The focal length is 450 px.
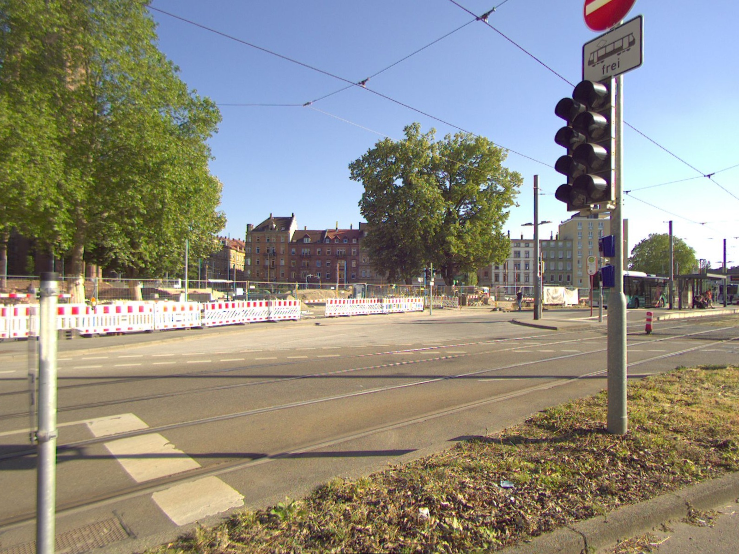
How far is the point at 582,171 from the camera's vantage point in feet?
13.1

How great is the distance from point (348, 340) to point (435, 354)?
3.57 meters

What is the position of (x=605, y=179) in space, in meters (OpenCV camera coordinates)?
(2.03, -0.81, 3.89)

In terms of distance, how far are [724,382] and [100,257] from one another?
242 feet

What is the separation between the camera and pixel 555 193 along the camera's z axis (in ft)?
14.9

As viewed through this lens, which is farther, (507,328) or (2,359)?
(507,328)

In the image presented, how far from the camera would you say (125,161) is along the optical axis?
26.5 m

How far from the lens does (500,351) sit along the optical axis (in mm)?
10659

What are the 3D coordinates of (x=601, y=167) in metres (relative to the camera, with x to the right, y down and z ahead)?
(2.05, -0.92, 4.00)

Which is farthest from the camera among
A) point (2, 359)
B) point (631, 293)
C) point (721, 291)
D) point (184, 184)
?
point (721, 291)

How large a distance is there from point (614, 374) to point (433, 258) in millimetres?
46810

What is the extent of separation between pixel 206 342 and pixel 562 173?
35.6 feet

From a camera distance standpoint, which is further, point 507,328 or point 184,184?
point 184,184

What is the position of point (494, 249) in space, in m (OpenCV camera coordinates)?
(14.67, -3.03, 52.98)

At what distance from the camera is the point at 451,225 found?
55.8 meters

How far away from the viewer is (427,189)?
48.5m

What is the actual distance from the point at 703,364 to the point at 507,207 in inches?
2003

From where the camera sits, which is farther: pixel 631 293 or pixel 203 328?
pixel 631 293

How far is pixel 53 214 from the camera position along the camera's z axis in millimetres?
23926

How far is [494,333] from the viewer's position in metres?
15.2

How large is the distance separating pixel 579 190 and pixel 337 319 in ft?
66.9

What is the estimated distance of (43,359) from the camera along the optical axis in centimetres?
952

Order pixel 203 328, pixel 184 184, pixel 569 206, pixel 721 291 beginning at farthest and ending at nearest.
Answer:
pixel 721 291, pixel 184 184, pixel 203 328, pixel 569 206
